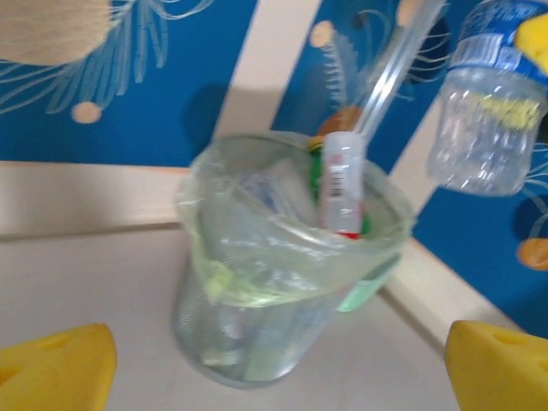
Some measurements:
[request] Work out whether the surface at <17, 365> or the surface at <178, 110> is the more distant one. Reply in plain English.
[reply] As for the surface at <17, 365> and the surface at <178, 110>, the farther away is the surface at <178, 110>.
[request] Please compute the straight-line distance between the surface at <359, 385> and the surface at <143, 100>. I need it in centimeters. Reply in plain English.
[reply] The actual distance between the surface at <359, 385> and the surface at <143, 100> is close to 57.2 centimeters.
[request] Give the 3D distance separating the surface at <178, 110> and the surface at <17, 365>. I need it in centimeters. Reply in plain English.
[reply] The direct distance between the surface at <178, 110> and the surface at <17, 365> works out to 59.7 centimeters.
